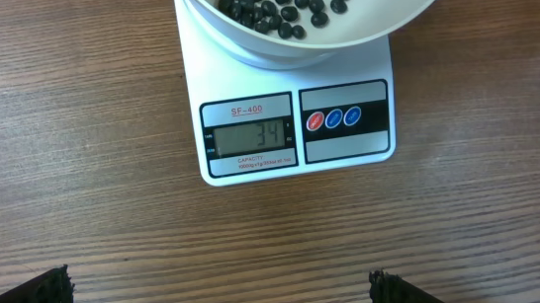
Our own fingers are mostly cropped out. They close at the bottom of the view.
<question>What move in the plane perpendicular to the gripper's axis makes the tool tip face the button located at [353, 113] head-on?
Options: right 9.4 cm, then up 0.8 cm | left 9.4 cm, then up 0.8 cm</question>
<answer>right 9.4 cm, then up 0.8 cm</answer>
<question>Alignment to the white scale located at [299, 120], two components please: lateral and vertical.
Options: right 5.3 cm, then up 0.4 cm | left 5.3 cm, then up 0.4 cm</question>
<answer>right 5.3 cm, then up 0.4 cm</answer>
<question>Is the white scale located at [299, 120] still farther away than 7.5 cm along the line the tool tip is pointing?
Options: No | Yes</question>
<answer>Yes</answer>
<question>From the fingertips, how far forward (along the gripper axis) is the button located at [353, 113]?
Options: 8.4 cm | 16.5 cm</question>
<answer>16.5 cm</answer>
